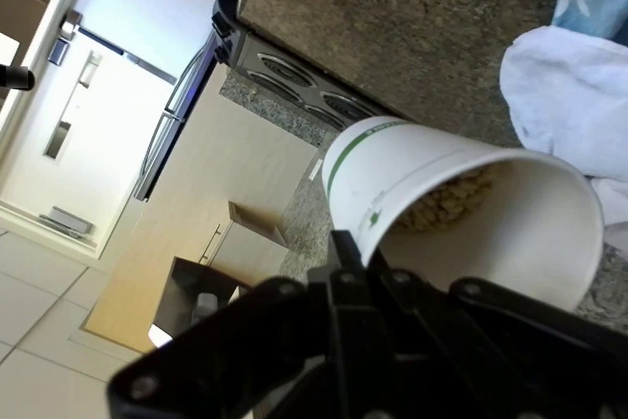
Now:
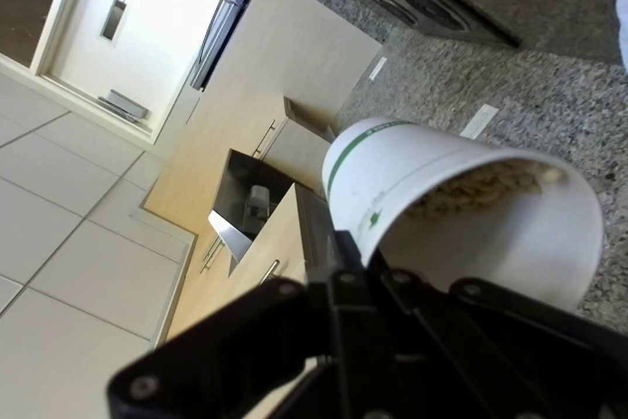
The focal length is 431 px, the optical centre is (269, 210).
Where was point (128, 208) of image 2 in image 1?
[67, 330]
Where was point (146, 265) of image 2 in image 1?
[85, 395]
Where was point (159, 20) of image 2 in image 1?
[104, 139]
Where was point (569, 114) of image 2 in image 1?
hidden
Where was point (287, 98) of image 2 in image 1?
[231, 202]
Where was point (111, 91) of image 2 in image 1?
[53, 208]
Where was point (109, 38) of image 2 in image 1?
[53, 157]
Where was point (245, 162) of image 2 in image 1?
[191, 269]
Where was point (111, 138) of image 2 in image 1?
[52, 256]
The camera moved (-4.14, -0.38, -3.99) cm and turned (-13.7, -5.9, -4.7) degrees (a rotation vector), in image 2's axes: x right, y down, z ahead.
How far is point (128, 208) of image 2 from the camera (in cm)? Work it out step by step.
In image 1: (67, 330)
Lens distortion: small
With the camera's turn undone = (67, 330) rotated by (13.7, 5.9, 4.7) degrees = (120, 208)
Parallax in x = 120 - 128 = -8 px, too small to triangulate
Depth by eye ≈ 277.7 cm
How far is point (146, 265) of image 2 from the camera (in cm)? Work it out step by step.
In image 1: (85, 395)
Lens distortion: small
With the camera's turn undone = (85, 395) rotated by (13.7, 5.9, 4.7) degrees = (136, 266)
Parallax in x = 136 - 146 = -10 px
Pixels from centre = 136 - 269 = -133 px
Depth = (focal length · move right - pixels from centre · move ahead) / parallax = (431 · (-4.14) - (-133) · (-3.99)) / (-10) = (-1784.34 - 530.67) / (-10) = -2315.01 / (-10) = 231.5 cm
